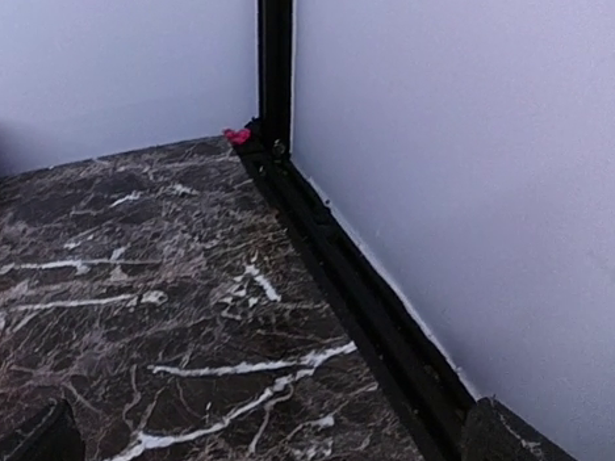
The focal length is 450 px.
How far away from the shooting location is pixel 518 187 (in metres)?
0.22

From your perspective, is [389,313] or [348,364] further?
[389,313]

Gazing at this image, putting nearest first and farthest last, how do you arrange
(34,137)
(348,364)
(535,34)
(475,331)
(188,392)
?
(535,34) → (188,392) → (348,364) → (475,331) → (34,137)

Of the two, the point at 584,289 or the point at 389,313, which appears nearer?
the point at 584,289

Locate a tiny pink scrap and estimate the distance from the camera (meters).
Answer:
[237, 135], 0.481 meters

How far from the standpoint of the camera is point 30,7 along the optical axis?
33.5 centimetres

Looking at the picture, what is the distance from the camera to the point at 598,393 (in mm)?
185

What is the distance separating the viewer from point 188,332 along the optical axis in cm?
25.6

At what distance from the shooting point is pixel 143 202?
0.36m

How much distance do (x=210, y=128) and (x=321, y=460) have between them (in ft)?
1.28

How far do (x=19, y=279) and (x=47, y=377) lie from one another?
3.86 inches

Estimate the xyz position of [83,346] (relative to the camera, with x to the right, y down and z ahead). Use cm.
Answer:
(-13.2, 7.1, 23.9)

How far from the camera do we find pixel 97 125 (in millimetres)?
435

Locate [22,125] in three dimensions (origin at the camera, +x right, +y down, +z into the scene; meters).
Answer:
(-0.297, -0.108, 0.397)

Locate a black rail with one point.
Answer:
[362, 294]

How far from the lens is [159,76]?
1.425 ft

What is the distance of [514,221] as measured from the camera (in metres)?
0.23

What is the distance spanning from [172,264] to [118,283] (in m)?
0.04

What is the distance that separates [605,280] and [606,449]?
0.300 feet
